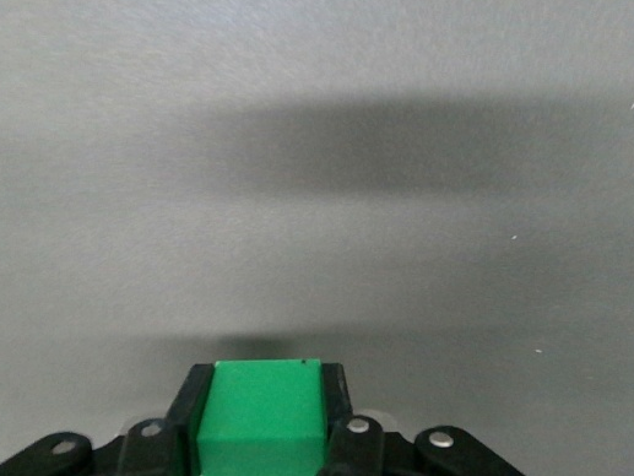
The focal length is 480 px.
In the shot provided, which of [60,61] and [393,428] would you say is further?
[393,428]

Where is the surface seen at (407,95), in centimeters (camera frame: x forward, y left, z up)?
(14.3, -2.7, 4.3)

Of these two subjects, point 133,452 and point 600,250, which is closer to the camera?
point 133,452

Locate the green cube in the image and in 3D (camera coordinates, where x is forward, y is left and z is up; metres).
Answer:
[260,436], at (0.127, 0.015, -0.053)

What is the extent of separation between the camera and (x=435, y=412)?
182 mm

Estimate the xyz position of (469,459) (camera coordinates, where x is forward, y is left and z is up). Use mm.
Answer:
(104, -33, -48)

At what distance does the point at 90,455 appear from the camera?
10.8cm

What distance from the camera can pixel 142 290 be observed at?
0.546 feet

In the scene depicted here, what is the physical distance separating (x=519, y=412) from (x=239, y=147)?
0.141 metres

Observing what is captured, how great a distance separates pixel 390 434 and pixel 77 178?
0.124 metres

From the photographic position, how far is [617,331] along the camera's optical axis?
0.169 m

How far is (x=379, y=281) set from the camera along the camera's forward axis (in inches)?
6.45

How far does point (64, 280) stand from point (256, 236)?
0.072m

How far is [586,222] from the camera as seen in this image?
0.156 meters

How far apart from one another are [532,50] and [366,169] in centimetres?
5.9

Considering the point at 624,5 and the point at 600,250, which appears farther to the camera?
the point at 600,250

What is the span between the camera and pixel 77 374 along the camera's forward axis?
0.179m

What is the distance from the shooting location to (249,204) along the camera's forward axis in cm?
15.5
